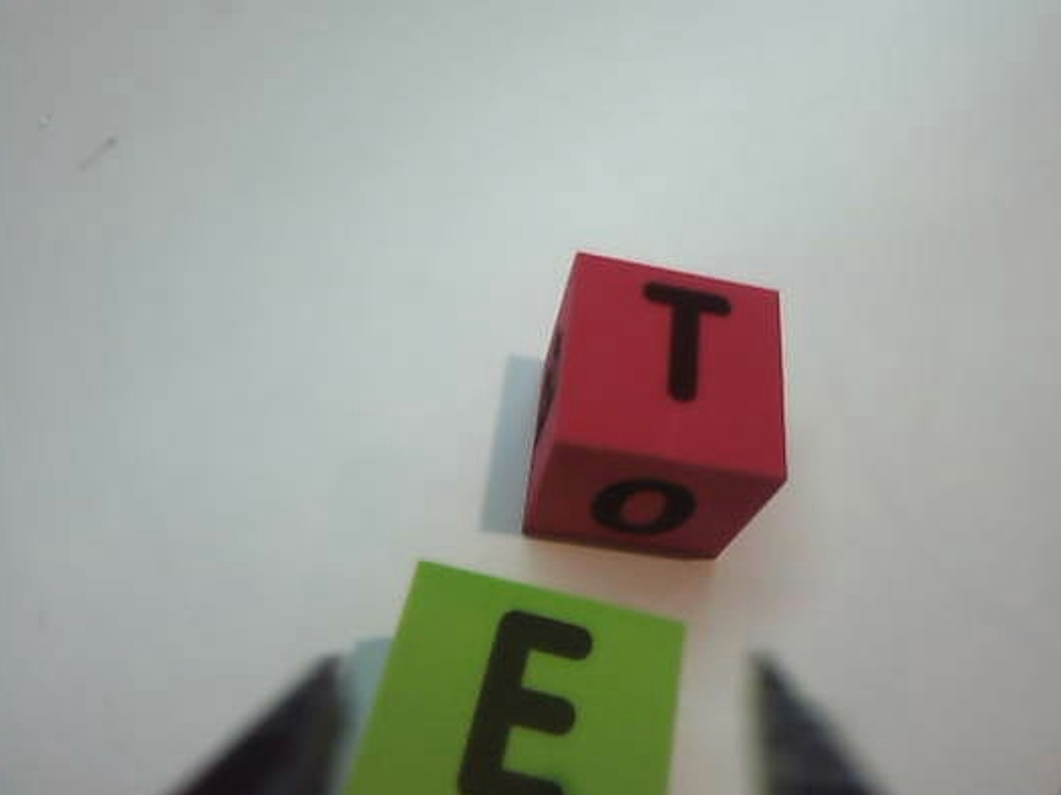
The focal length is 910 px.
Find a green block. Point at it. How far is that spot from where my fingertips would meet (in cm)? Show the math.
Where the fingertips would meet: pixel (545, 688), depth ≈ 9.5 cm
Green block: pixel (566, 703), depth ≈ 15.6 cm
Forward = object depth - fingertip depth = 15.6 - 9.5 = 6.1 cm
Right of the fingertips ≈ -0.2 cm
Down from the fingertips ≈ 2.7 cm
Distance = sqrt(forward^2 + right^2 + down^2) = sqrt(6.1^2 + (-0.2)^2 + 2.7^2) = 6.7 cm
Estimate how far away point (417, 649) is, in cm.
15.6
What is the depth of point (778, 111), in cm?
33.9
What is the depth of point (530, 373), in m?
0.251
